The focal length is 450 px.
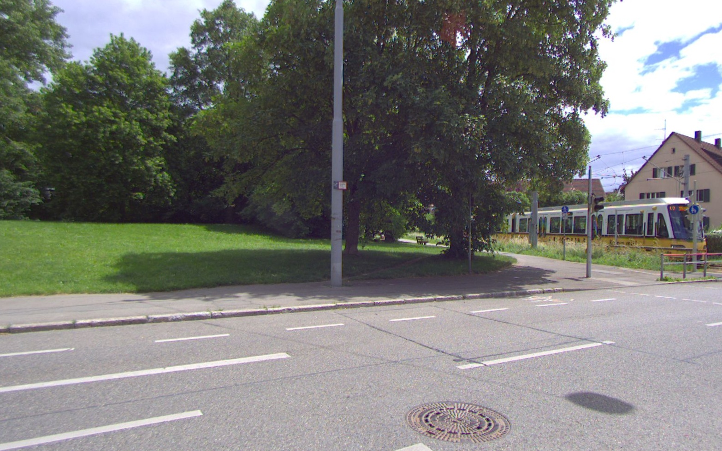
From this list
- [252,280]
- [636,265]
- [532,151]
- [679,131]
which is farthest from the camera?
[679,131]

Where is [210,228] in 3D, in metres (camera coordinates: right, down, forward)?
(-10.58, 0.19, 32.28)

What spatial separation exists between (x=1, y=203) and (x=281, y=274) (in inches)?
1411

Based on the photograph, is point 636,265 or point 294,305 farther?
point 636,265

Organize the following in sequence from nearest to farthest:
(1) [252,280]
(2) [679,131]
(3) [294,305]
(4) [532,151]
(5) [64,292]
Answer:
(3) [294,305], (5) [64,292], (1) [252,280], (4) [532,151], (2) [679,131]

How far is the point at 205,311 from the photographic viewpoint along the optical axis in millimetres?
8306

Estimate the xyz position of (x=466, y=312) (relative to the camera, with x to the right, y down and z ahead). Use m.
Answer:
(2.10, 1.66, 8.98)

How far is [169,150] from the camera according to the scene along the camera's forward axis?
132 ft

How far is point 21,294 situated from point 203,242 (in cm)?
1373

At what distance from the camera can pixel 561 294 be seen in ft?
38.3

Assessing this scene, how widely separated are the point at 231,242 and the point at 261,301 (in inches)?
595

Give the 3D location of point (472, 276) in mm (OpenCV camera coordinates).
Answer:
(3522, 1561, 14279)

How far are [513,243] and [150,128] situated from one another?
107ft

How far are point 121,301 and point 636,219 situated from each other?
2698 centimetres

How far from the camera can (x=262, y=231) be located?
3332 cm

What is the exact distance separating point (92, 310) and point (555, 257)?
72.1 ft

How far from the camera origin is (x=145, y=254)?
15945mm

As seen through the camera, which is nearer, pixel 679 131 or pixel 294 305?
pixel 294 305

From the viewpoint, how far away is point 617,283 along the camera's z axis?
14366mm

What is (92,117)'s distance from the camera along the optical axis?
107 ft

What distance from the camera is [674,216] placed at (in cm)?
2622

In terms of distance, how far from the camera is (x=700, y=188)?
47.8 m
